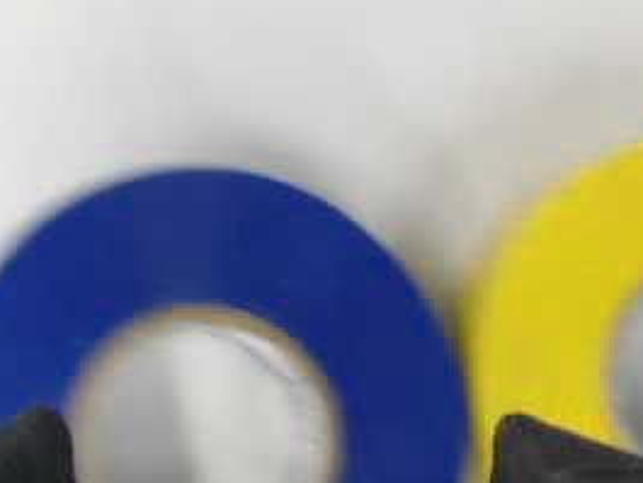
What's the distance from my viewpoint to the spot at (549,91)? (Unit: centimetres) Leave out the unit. 25.3
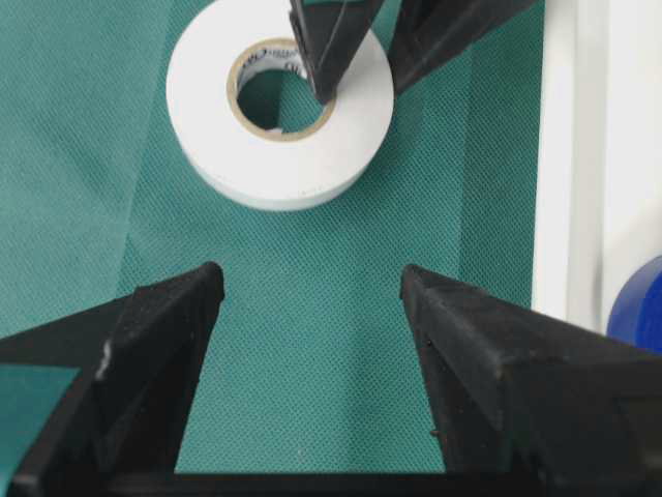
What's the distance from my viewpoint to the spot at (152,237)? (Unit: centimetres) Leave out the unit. 22.9
